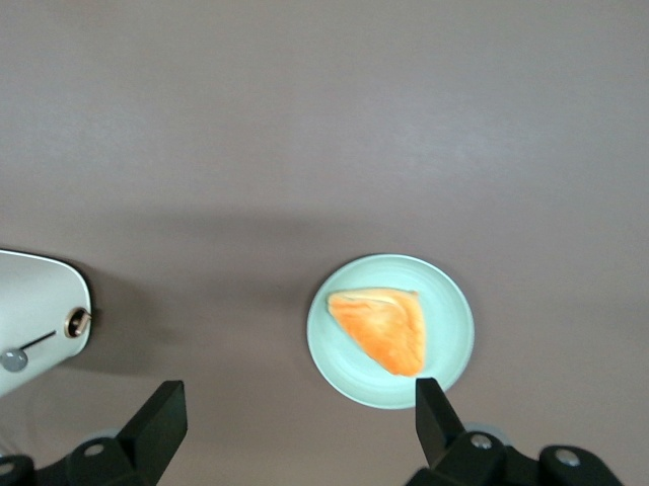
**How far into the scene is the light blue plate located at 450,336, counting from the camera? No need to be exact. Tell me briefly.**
49 cm or so.

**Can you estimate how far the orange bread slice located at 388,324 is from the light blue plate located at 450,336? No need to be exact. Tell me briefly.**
Somewhere around 9 cm.

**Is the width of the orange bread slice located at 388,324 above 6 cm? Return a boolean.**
True

